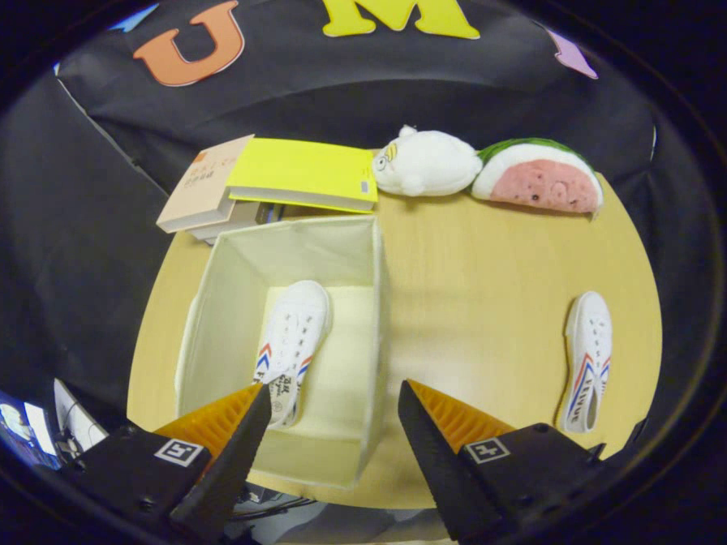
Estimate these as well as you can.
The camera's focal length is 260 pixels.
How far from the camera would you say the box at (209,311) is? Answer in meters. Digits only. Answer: 0.254
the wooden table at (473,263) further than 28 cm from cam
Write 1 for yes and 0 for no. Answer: 1
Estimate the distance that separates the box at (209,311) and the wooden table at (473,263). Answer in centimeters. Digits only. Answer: 38.1
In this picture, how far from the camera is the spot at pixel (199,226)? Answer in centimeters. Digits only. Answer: 38.7
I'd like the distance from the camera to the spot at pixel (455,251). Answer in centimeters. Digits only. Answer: 41.1
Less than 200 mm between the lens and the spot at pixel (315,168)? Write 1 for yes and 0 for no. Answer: 0
